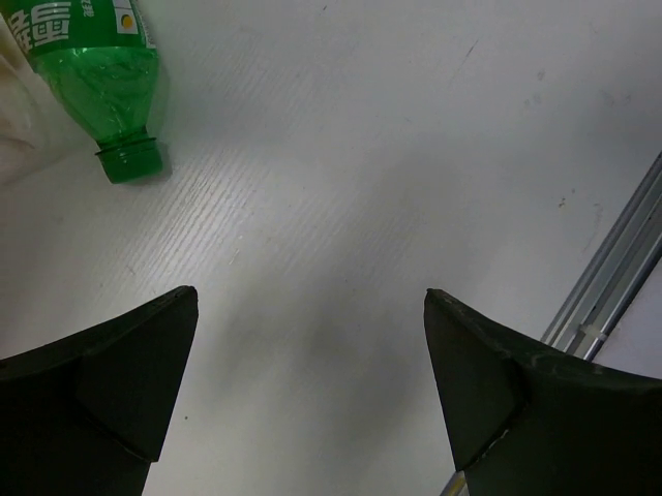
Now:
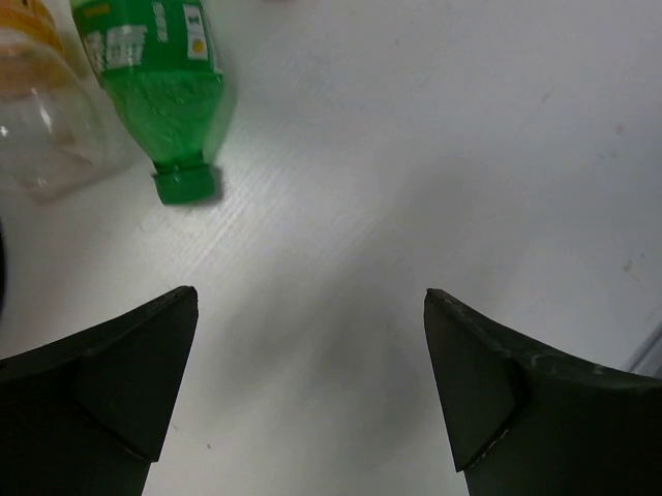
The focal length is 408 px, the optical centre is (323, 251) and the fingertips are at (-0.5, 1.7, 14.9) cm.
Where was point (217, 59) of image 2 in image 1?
[148, 34]
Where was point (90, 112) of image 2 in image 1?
[26, 96]
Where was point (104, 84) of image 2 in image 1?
[36, 65]
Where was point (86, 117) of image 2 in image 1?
[22, 101]
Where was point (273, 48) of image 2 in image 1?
[203, 23]
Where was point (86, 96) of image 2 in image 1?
[20, 83]
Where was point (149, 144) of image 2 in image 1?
[89, 122]
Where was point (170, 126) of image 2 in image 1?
[109, 103]
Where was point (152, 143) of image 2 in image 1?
[92, 121]
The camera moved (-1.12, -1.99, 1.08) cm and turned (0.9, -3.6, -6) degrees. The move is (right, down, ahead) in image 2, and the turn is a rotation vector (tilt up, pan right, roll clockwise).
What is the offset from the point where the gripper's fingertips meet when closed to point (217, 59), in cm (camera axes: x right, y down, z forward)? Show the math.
Same point in image 1: (148, 34)
Lens distortion: small
With the camera's turn undone = (148, 34) rotated by (-0.9, 3.6, 6) degrees = (201, 32)
Shift in y = 32 - 59 = -27 px
Pixels from centre = 32 - 251 = -219 px
Depth = (focal length * move down - pixels from centre * move ahead) / shift = (408 * (-1.99) - (-219) * 1.08) / (-27) = (-811.92 - (-236.52)) / (-27) = -575.4 / (-27) = 21.3 cm
Right of the camera ≈ -5.6 cm
Down from the camera ≈ -10.2 cm
From the fingertips = (right, down, depth) - fingertips = (-5.6, -10.2, 21.3) - (-0.5, 1.7, 14.9) = (-5.1, -11.9, 6.4) cm
Between the fingers? no
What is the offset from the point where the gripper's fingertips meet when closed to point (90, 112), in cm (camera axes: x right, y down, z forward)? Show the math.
Same point in image 1: (26, 96)
Lens distortion: small
With the camera's turn undone = (26, 96) rotated by (-0.9, 3.6, 6) degrees = (82, 82)
Shift in y = 82 - 112 = -30 px
Pixels from centre = 82 - 251 = -169 px
Depth = (focal length * move down - pixels from centre * move ahead) / shift = (408 * (-1.99) - (-169) * 1.08) / (-30) = (-811.92 - (-182.52)) / (-30) = -629.4 / (-30) = 21.0 cm
Right of the camera ≈ -12.2 cm
Down from the camera ≈ -7.3 cm
From the fingertips = (right, down, depth) - fingertips = (-12.2, -7.3, 21.0) - (-0.5, 1.7, 14.9) = (-11.7, -9.0, 6.1) cm
Between the fingers? no
